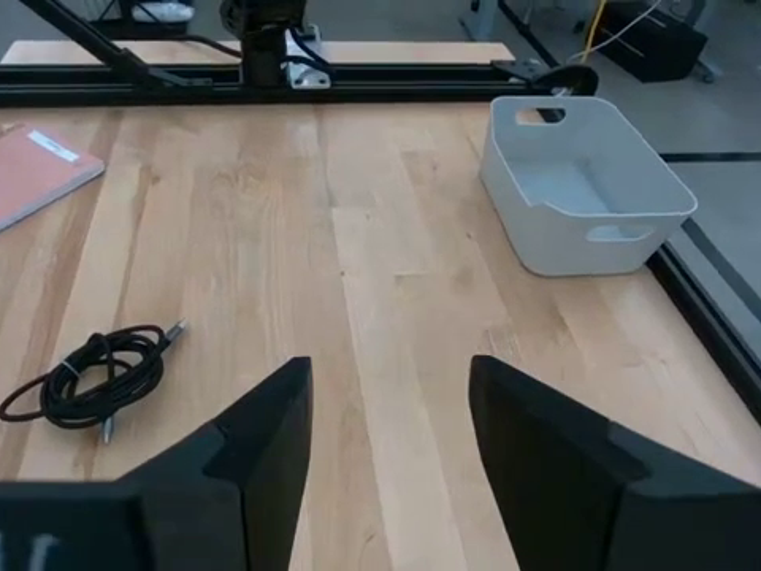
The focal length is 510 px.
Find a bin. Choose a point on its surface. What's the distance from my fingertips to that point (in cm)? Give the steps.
Where the fingertips would meet: at (390, 375), depth ≈ 10.9 cm
Bin: at (584, 159), depth ≈ 56.4 cm
Forward = object depth - fingertip depth = 56.4 - 10.9 = 45.5 cm
Right of the fingertips ≈ 25.9 cm
Down from the fingertips ≈ -16.0 cm
Total distance = √(forward² + right² + down²) = √(45.5² + 25.9² + (-16.0)²) = 54.7 cm
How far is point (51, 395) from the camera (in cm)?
34.1
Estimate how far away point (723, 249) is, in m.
1.78
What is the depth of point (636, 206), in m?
0.49
